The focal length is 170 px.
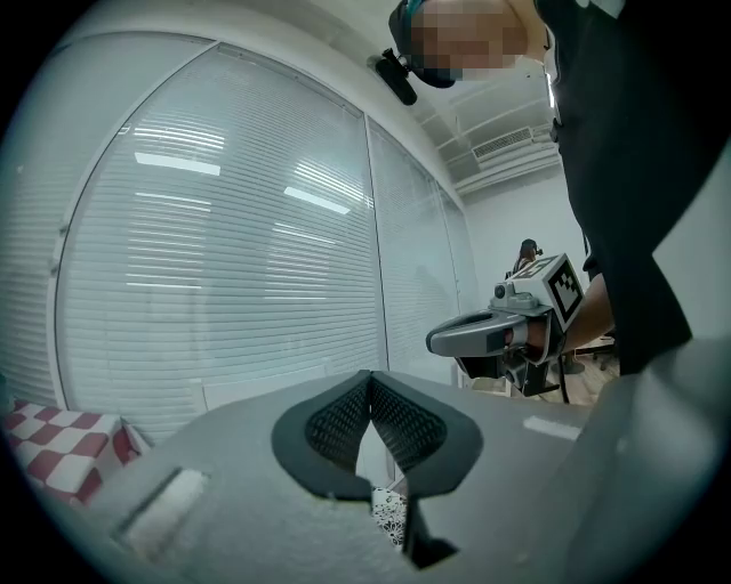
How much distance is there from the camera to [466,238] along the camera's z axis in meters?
2.12

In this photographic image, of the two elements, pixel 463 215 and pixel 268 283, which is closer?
pixel 268 283

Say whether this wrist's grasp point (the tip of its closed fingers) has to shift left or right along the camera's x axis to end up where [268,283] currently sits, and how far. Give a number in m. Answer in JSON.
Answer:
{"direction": "left", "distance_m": 0.283}

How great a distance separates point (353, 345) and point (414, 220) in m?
0.90

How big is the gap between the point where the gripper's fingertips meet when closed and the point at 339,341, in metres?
0.50

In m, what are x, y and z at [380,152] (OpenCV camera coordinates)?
(0.093, -0.902, 0.980)

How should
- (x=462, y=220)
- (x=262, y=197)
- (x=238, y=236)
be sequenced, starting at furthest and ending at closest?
(x=462, y=220)
(x=262, y=197)
(x=238, y=236)

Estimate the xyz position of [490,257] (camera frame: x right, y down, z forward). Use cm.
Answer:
(172.9, -41.0, 209.4)

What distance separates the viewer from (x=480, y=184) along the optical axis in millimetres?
1943

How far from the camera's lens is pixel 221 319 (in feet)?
1.13

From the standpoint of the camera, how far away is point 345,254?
2.142ft

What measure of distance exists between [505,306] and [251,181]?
2.270 ft

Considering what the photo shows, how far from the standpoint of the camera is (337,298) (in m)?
0.60

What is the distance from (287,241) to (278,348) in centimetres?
32.2

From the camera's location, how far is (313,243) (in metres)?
0.56

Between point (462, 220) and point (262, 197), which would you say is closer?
point (262, 197)

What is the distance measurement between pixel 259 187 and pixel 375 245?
1.696 ft

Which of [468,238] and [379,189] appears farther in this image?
[468,238]

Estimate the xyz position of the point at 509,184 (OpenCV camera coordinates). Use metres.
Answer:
(2.114, -1.517, 1.881)

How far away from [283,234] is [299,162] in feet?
1.08

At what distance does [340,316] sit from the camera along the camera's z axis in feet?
1.96

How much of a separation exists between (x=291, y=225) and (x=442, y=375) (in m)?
1.28

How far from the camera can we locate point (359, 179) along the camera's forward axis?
0.78m

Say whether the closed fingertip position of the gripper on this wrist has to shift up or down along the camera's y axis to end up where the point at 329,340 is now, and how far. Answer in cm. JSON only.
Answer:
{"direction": "down", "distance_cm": 12.7}

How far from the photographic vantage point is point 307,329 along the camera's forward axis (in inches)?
19.88

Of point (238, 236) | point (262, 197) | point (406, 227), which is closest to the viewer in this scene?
point (238, 236)

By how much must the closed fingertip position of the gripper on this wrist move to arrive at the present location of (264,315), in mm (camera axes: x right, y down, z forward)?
(-286, 26, 313)
